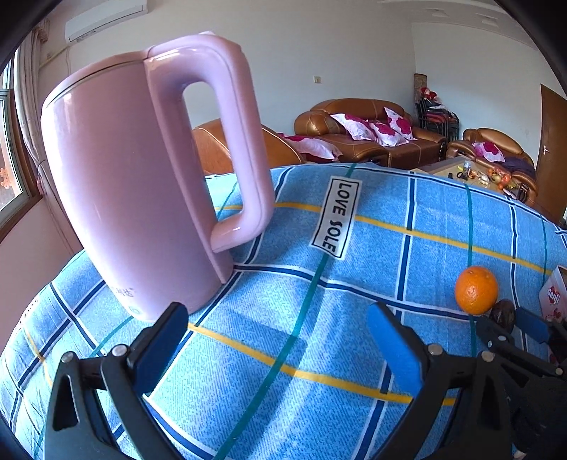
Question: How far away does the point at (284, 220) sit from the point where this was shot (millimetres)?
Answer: approx. 232 millimetres

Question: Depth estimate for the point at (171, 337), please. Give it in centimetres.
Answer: approx. 8.5 centimetres

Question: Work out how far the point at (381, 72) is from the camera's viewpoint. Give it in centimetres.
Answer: approx. 223.4 centimetres

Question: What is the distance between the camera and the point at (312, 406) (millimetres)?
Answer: approx. 105 millimetres

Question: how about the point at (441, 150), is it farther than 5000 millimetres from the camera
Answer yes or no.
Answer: no

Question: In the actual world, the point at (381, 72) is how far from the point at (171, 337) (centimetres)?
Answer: approx. 375.1 centimetres

